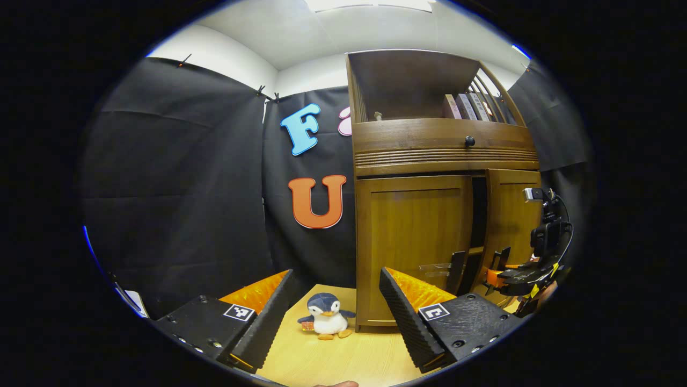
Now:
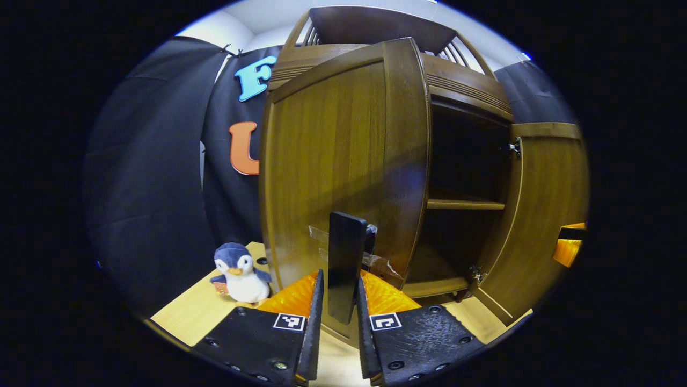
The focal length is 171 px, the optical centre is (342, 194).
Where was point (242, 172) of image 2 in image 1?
[306, 226]
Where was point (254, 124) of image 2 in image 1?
[313, 181]
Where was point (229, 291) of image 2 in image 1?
[315, 327]
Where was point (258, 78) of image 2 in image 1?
[307, 130]
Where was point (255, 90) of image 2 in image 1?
[306, 144]
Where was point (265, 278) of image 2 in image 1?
[349, 315]
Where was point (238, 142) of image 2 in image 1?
[299, 198]
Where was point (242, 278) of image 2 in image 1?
[330, 318]
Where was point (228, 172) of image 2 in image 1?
[291, 225]
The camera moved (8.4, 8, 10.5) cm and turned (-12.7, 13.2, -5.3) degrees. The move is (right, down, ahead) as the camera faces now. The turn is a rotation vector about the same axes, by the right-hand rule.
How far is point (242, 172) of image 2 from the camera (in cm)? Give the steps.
In image 1: (306, 226)
Lens distortion: too large to triangulate
Estimated depth ≈ 67.8 cm
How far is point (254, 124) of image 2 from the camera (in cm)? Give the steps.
In image 1: (313, 181)
Lens distortion: too large to triangulate
Estimated depth ≈ 63.2 cm
